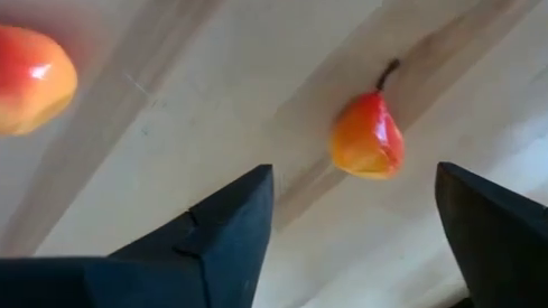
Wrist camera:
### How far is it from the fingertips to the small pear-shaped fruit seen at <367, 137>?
4.2 cm.

